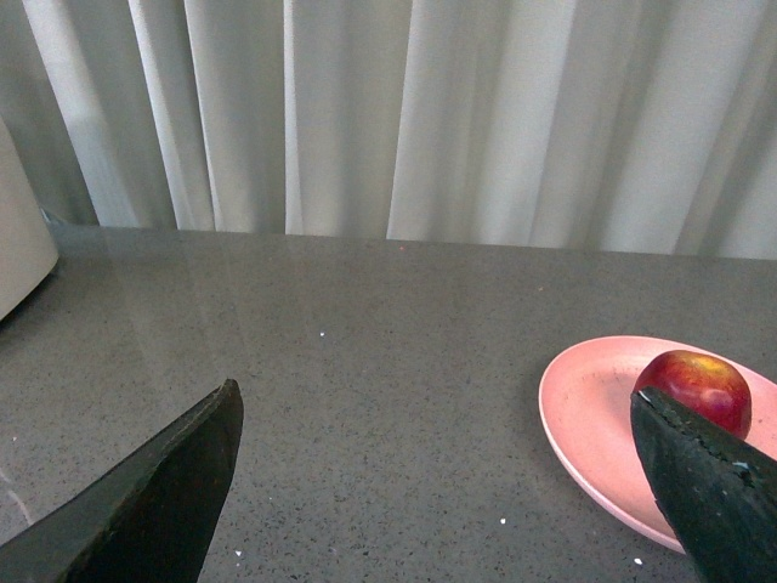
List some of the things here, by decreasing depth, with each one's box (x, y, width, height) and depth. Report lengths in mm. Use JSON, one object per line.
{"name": "white curtain", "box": [0, 0, 777, 259], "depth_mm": 629}
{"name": "pink plate", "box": [539, 336, 238, 217], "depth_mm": 441}
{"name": "red apple", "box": [634, 350, 118, 90], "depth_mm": 353}

